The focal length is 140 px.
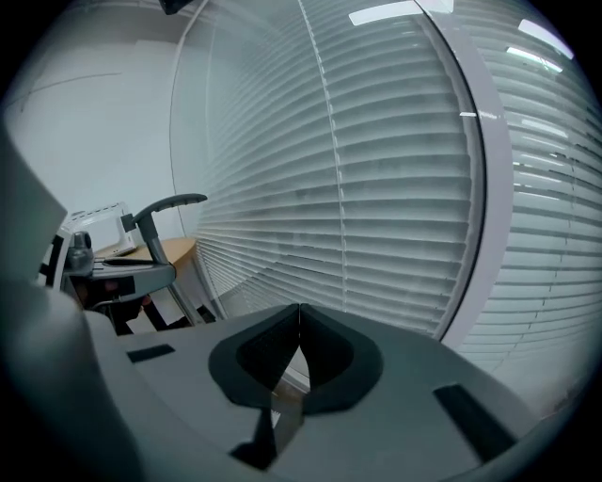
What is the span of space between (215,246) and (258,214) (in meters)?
0.306

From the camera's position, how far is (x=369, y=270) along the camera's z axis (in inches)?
6.98

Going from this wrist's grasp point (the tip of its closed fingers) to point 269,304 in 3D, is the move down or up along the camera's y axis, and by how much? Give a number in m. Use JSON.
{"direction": "down", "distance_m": 0.123}

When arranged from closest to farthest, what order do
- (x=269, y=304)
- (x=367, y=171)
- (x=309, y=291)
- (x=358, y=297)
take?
(x=367, y=171), (x=358, y=297), (x=309, y=291), (x=269, y=304)

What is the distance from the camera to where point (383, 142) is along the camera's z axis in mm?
123

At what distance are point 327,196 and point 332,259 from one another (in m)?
0.091

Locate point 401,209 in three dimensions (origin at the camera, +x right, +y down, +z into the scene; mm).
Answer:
(106, -32, 135)

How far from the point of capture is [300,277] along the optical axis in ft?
0.847

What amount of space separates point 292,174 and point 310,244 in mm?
111

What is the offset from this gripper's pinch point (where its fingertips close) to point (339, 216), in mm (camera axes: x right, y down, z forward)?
(54, -81, 75)

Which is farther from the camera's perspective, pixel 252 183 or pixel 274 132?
pixel 252 183

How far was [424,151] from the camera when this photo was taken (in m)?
0.101

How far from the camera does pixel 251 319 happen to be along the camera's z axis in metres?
0.077

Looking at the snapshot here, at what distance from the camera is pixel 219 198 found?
36.0 centimetres

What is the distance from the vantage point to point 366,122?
0.410 feet

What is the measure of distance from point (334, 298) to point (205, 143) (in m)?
0.543

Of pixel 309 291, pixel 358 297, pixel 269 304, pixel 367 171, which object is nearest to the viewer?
pixel 367 171

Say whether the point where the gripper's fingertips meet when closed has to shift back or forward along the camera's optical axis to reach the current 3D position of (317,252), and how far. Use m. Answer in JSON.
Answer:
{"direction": "forward", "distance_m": 0.112}

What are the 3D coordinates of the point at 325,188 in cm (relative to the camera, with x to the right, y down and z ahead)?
(3.0, -6.6, 18.0)

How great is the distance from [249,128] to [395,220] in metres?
0.293

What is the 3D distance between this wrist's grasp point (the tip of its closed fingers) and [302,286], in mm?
161

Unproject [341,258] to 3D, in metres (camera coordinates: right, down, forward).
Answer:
(0.055, 0.028, 0.197)

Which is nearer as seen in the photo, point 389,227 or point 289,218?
point 389,227

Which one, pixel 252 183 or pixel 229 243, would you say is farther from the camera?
pixel 229 243

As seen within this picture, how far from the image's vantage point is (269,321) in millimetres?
77

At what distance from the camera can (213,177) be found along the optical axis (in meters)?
0.356

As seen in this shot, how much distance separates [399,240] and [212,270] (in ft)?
2.286
